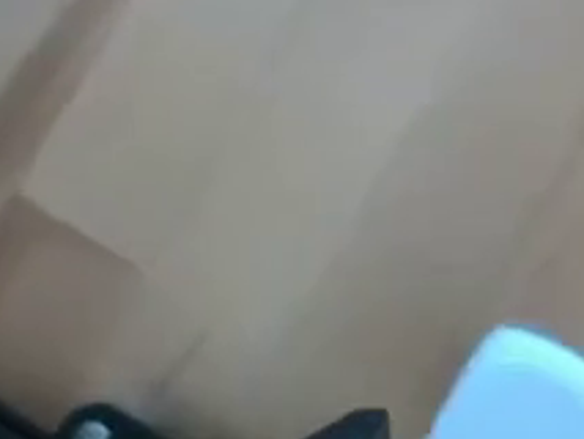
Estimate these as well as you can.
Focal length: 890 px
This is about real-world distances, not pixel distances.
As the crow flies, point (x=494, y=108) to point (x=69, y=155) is 5.2 inches.
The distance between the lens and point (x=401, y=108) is 11.2 inches.
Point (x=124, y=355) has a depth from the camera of 11.8 inches.
